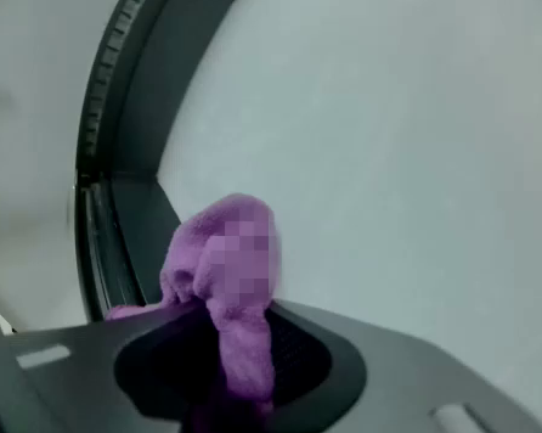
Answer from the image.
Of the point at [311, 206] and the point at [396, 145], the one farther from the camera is the point at [311, 206].
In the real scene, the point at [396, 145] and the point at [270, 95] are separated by 7.2 centimeters, point to point.
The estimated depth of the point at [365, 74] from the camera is 6.6 centimeters.
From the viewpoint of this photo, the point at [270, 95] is 9.5 centimeters away.
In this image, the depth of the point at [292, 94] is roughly 8.7 centimeters.
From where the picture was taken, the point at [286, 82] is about 8.8 centimeters away.
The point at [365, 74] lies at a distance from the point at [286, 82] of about 4.2 centimeters.
